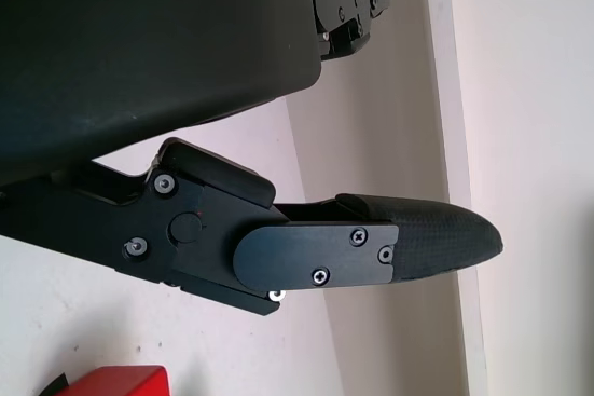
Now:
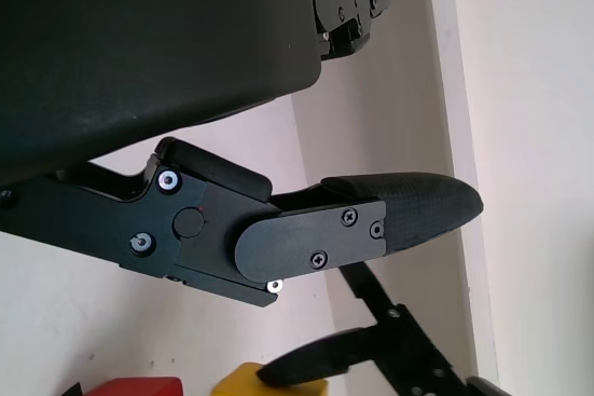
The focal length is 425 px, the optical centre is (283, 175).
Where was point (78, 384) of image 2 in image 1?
[63, 375]
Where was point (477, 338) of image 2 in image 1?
[462, 311]
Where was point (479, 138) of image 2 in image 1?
[470, 116]
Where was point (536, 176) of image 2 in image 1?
[526, 154]
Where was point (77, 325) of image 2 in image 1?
[60, 317]
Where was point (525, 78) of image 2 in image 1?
[519, 55]
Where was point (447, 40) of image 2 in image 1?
[440, 15]
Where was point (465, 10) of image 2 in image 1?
out of view
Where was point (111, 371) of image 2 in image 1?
[97, 360]
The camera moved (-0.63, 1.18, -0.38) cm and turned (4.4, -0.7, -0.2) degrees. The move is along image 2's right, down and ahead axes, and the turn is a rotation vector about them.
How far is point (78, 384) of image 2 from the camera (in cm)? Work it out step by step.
Same point in image 1: (63, 375)
Lens distortion: small
With the camera's turn undone = (63, 375) rotated by (-4.4, 0.7, 0.2) degrees = (60, 414)
Shift in y = 414 - 384 = 30 px
Pixels from centre = 414 - 175 = 239 px
Depth = (focal length · move down - pixels from centre · move ahead) / shift = (425 · 1.18 - 239 · (-0.38)) / 30 = (501.5 - (-90.82)) / 30 = 592.32 / 30 = 19.7 cm
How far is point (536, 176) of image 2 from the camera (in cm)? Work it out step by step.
Same point in image 1: (526, 154)
Lens distortion: small
With the camera's turn undone = (526, 154) rotated by (-4.4, 0.7, 0.2) degrees = (533, 187)
Shift in y = 187 - 176 = 11 px
Pixels from centre = 187 - 175 = 12 px
Depth = (focal length · move down - pixels from centre · move ahead) / shift = (425 · 1.18 - 12 · (-0.38)) / 11 = (501.5 - (-4.56)) / 11 = 506.06 / 11 = 46.0 cm
